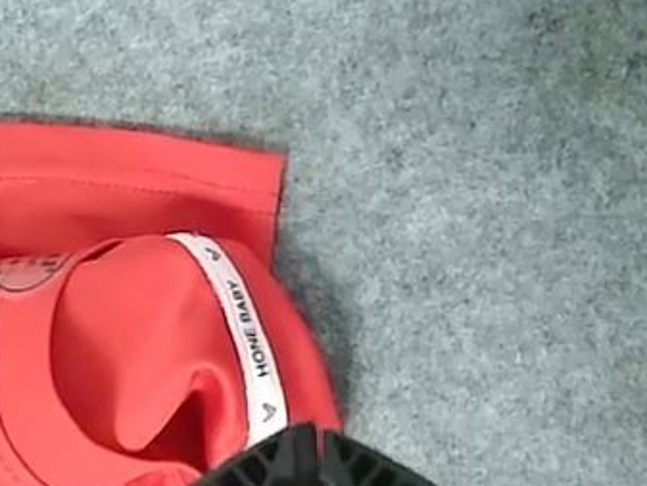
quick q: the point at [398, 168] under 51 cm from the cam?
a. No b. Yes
b
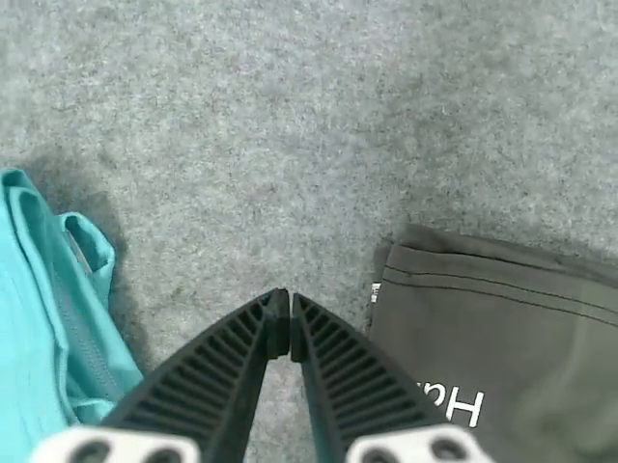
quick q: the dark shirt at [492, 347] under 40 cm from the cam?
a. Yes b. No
a
